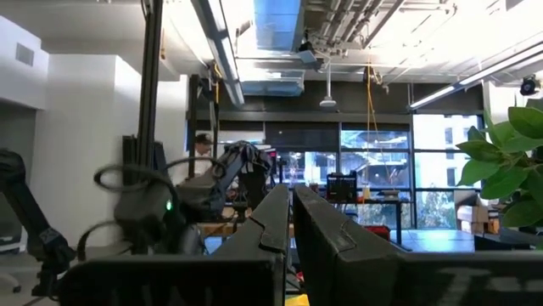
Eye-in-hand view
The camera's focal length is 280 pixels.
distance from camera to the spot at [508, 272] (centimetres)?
Its depth is about 3.5 centimetres.
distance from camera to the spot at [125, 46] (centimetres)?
Its depth is about 399.2 centimetres.
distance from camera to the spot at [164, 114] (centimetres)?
Its depth is about 471.3 centimetres.
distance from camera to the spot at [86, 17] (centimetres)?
Its depth is about 345.0 centimetres.
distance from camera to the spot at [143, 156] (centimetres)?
Its depth is about 82.1 centimetres.
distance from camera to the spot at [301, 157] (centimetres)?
Its depth is about 504.1 centimetres.
